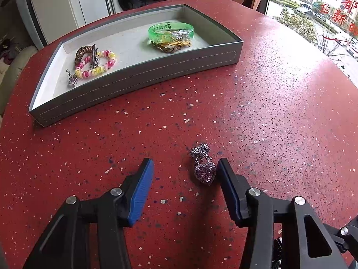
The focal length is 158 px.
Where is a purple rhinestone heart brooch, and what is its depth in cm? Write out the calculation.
Pixel: (203, 165)
Endpoints: (193, 166), (213, 162)
Size in the image = sqrt((213 - 193)^2 + (166 - 162)^2) = 20 px
Physical size ≈ 1.6 cm
Depth = focal length * physical size / size in the image = 158 * 1.6 / 20 = 12.6 cm
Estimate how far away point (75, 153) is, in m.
0.13
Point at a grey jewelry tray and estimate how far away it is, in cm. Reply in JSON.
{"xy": [142, 79], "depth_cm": 16.7}
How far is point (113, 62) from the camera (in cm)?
19.9
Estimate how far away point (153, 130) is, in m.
0.15
